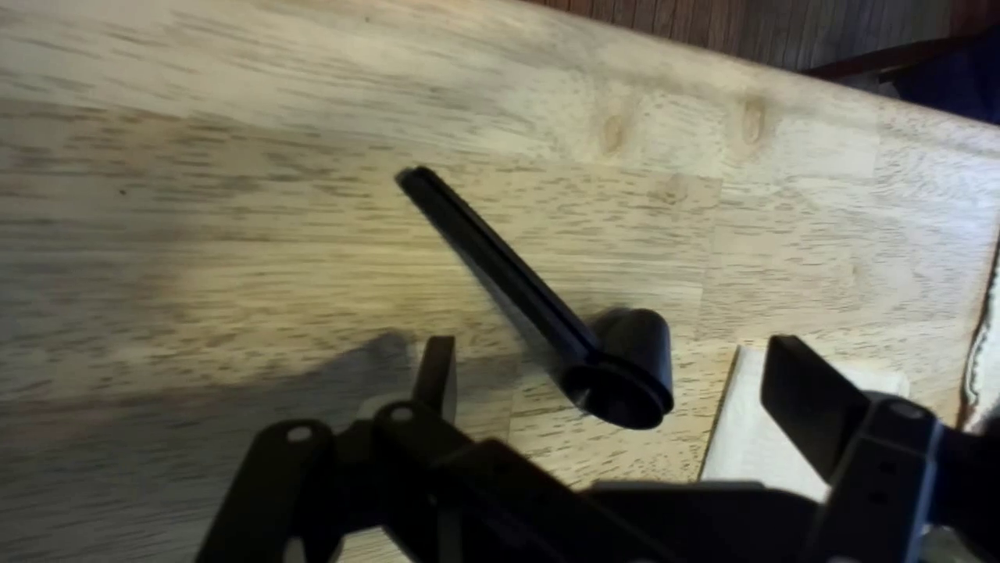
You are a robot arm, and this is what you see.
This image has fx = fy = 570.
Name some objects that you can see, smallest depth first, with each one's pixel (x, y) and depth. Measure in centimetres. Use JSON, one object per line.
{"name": "black plastic scoop", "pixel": [620, 374], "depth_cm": 17.2}
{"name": "white paper napkin", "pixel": [746, 443], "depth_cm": 25.0}

